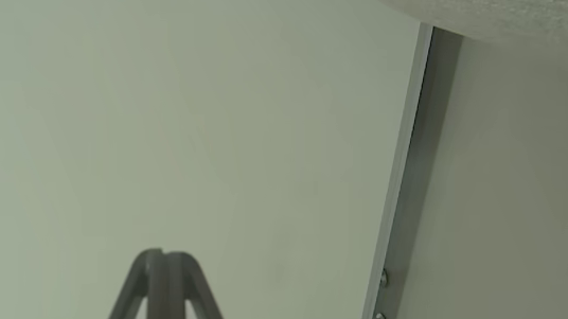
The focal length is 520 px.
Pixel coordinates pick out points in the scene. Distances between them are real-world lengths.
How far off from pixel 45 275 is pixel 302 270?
43.9cm

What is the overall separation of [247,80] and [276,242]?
0.277 metres

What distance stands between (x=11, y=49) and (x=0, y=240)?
29.8 centimetres

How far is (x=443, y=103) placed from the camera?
90.7cm

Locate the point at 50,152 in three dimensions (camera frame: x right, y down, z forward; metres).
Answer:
(-0.337, -0.015, 0.716)

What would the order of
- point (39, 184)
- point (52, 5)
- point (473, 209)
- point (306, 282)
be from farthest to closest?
point (306, 282)
point (473, 209)
point (39, 184)
point (52, 5)

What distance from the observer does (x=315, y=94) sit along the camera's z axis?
809 mm

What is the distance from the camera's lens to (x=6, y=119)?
68.1 cm

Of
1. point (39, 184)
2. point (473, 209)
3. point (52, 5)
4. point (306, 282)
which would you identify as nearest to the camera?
point (52, 5)

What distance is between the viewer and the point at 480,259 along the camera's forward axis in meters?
0.824

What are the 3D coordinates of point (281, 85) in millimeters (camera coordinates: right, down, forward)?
(-7, -105, 789)

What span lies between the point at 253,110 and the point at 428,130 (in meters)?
0.314

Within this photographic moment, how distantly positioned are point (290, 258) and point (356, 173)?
0.175 metres

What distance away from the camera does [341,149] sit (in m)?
0.855

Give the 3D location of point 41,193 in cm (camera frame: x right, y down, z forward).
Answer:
(-36.2, 4.7, 73.3)

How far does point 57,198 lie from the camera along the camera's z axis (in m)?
0.743

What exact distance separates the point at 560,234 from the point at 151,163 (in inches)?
20.65

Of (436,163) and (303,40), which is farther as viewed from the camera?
(436,163)

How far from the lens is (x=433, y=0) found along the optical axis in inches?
13.53

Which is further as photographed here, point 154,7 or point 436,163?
point 436,163

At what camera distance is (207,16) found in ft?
2.374

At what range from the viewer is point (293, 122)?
815mm

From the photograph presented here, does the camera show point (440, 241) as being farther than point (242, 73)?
Yes
